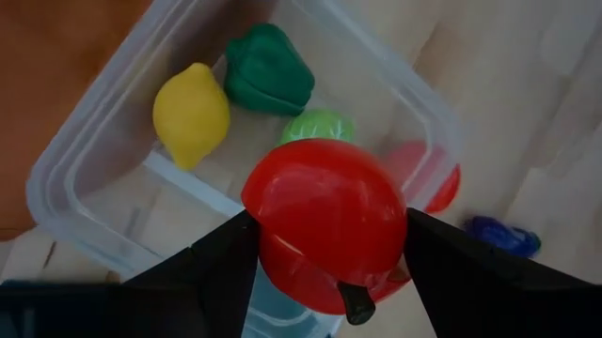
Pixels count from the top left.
Query: Hey, could you tell me where the yellow lemon sits relative to the gripper camera? Give me x, y, z in centimetres, with the axes defined as x right, y up, z backward.
Result: (-6.2, 3.1, -16.7)
Query: Tell me the coordinates of the tupperware in the camera's frame of reference, where the axes are x right, y up, z backward, in centimetres.
Result: (-11.3, -1.5, -15.0)
Query: What is the camera-relative position of the dark green pepper, in centimetres, with the axes x right, y up, z backward?
Result: (-1.9, 5.7, -16.9)
